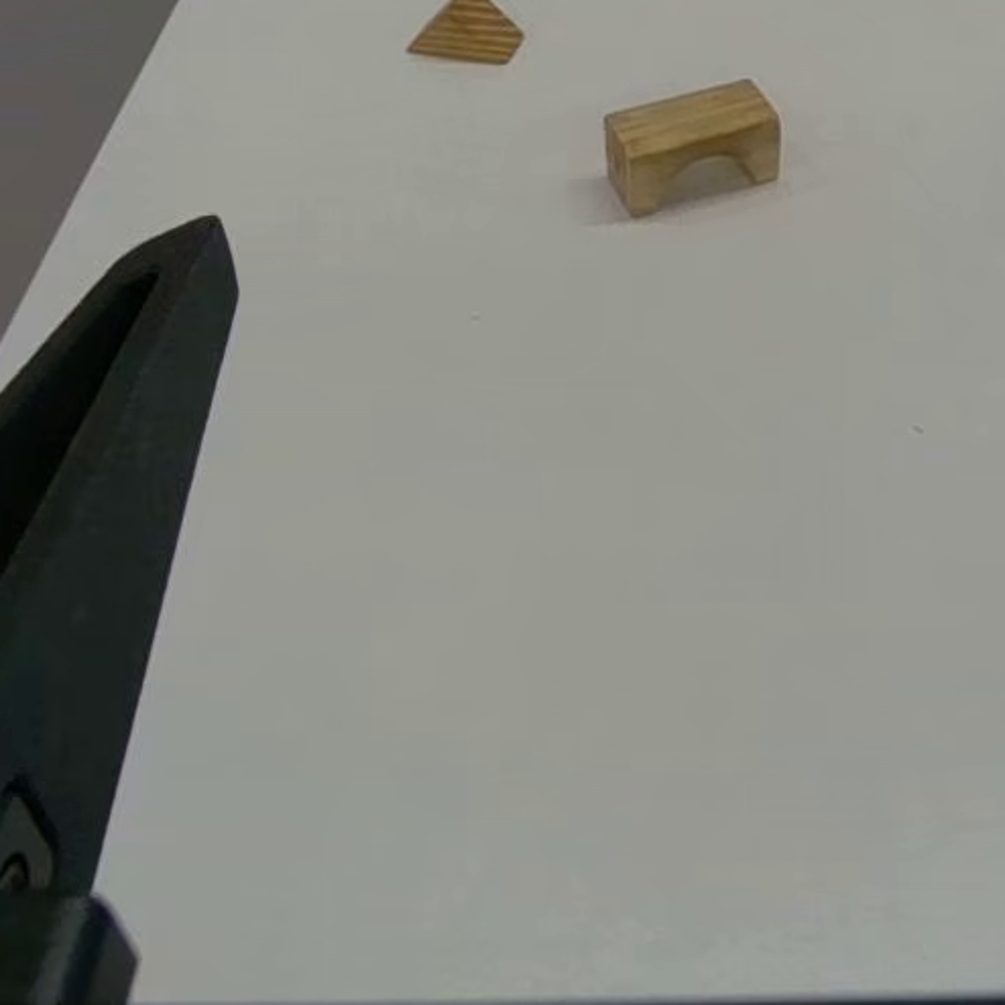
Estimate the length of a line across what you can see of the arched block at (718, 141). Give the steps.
Physical size ≈ 6.5 cm
Opposite edges: (609, 169), (780, 126)
Size in pixels = √((780 - 609)² + (169 - 126)²) = 176 px
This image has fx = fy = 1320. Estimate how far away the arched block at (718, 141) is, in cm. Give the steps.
Depth = focal length · physical size / size in pixels = 1320 · 6.5 / 176 = 48.8 cm
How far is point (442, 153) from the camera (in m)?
0.523
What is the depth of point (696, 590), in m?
0.373
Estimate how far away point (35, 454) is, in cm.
9.4
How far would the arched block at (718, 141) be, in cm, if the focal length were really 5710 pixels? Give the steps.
Depth = focal length · physical size / size in pixels = 5710 · 6.5 / 176 = 210.9 cm
